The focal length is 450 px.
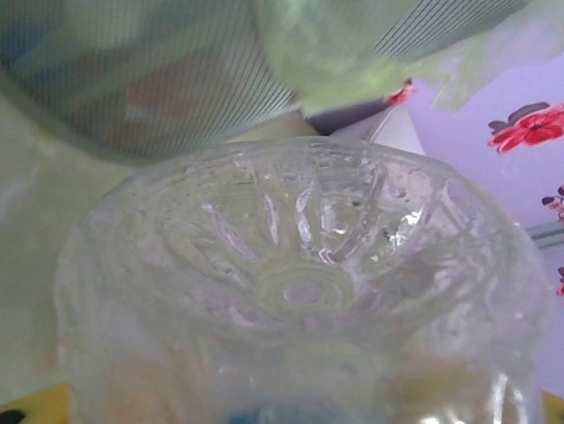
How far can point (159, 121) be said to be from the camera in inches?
10.24

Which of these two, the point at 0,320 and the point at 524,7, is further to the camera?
the point at 0,320

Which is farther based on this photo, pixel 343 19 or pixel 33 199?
pixel 33 199

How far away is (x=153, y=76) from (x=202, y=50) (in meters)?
0.035

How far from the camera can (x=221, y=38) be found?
196mm

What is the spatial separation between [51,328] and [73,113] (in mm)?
116

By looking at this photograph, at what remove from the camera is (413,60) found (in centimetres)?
20.5

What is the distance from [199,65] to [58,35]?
7.0 cm

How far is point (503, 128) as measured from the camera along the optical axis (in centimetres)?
59.3

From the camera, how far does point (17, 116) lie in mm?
249

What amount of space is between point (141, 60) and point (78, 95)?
48mm

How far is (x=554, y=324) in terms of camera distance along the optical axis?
0.742 m

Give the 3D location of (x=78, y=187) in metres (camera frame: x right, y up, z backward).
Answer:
(-0.120, 0.015, -0.267)

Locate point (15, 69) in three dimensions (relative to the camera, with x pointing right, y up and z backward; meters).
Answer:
(-0.141, 0.075, -0.235)

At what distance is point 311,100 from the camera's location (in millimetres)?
229

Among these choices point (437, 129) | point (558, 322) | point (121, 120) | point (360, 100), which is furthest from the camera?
point (558, 322)

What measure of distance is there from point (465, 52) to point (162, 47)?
0.141m

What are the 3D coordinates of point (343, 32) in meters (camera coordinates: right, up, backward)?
(0.025, 0.073, -0.181)

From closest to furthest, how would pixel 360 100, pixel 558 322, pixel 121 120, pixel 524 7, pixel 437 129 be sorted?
pixel 524 7
pixel 360 100
pixel 121 120
pixel 437 129
pixel 558 322

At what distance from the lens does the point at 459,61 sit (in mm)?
216

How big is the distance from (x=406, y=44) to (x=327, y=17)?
0.131 feet

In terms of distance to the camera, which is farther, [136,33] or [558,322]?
[558,322]

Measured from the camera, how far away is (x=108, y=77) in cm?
22.8
